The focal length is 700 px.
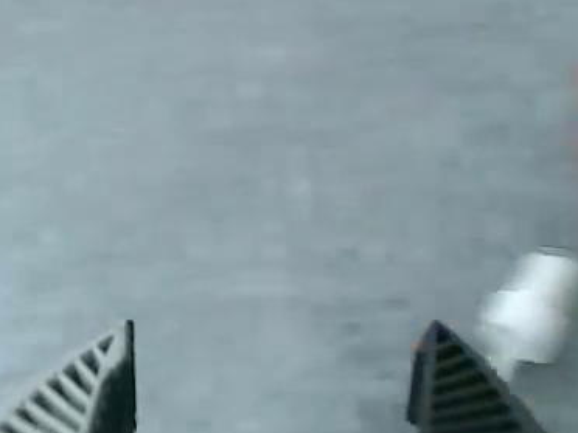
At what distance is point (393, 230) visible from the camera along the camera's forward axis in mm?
294

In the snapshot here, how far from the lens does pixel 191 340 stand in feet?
0.912

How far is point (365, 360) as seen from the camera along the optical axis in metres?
0.270

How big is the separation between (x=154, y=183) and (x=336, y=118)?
8.7cm

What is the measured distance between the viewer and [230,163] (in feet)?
1.021

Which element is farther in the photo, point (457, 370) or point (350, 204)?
point (350, 204)

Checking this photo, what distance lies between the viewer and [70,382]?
4.06 inches

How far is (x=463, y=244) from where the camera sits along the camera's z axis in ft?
0.953

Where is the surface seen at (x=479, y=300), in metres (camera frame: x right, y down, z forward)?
(0.072, 0.032, 0.279)

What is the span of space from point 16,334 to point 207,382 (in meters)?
0.084

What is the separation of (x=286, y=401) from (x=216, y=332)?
0.127ft

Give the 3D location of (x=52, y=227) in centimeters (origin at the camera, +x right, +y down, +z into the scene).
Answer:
(-10.6, 0.5, 30.3)

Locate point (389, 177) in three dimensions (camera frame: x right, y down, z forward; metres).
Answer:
(0.042, -0.016, 0.303)

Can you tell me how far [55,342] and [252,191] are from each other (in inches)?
4.13

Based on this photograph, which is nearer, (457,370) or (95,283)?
(457,370)

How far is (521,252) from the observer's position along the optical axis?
28.8 cm

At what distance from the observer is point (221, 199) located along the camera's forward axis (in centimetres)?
30.4

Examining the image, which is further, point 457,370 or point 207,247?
point 207,247

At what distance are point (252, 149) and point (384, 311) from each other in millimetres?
92

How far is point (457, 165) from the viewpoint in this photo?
0.306 metres
